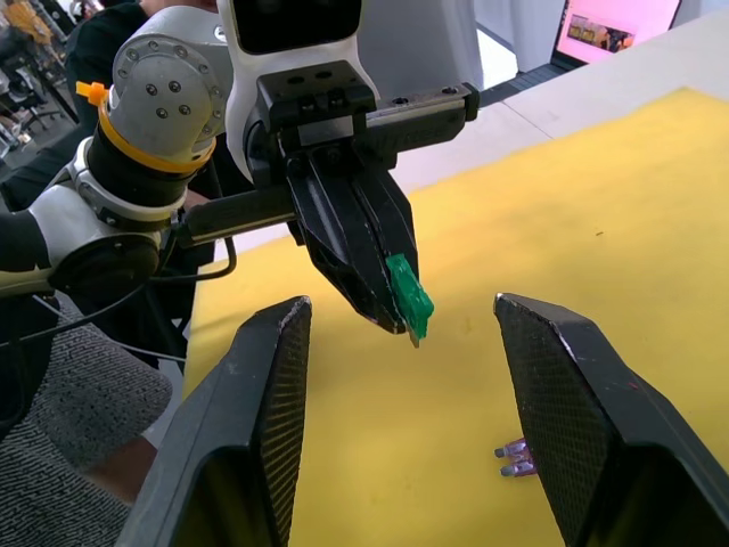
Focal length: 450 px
Can you see whether the spot at pixel (74, 348) or the spot at pixel (568, 511) is farther from the camera?
A) the spot at pixel (568, 511)
B) the spot at pixel (74, 348)
Answer: B
So how far away from us is the spot at pixel (324, 88) in this picture?
A) 14.9 cm
B) 25.5 cm
Answer: A
Work out how far the spot at pixel (434, 96) is from the camera's viewpoint.
A) 9.8 cm
B) 16.8 cm
Answer: B
How far back from the lens is the spot at pixel (420, 301)?
A) 19.7 cm
B) 5.8 cm
C) 10.7 cm
D) 36.4 cm
Answer: C
Given 17 cm, is the spot at pixel (72, 199) nearer the camera than that?
A) Yes
B) No
Answer: B
How far apart, point to point, are the spot at pixel (568, 511) and the spot at pixel (420, 301)?
A) 16.9 cm
B) 5.2 cm
C) 9.4 cm
Answer: B
